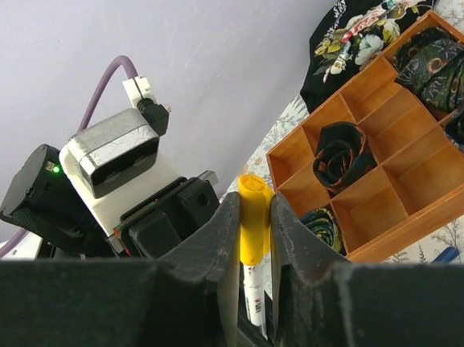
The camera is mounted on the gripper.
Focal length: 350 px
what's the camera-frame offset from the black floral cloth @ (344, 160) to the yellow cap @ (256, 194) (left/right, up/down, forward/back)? Left by 12.1 centimeters / down by 1.2 centimeters / back by 34.9 centimeters
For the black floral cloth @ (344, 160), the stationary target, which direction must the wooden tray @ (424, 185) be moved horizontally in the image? Left
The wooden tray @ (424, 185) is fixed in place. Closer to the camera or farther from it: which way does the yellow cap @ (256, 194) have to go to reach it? Farther
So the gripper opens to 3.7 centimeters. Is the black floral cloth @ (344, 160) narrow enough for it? No
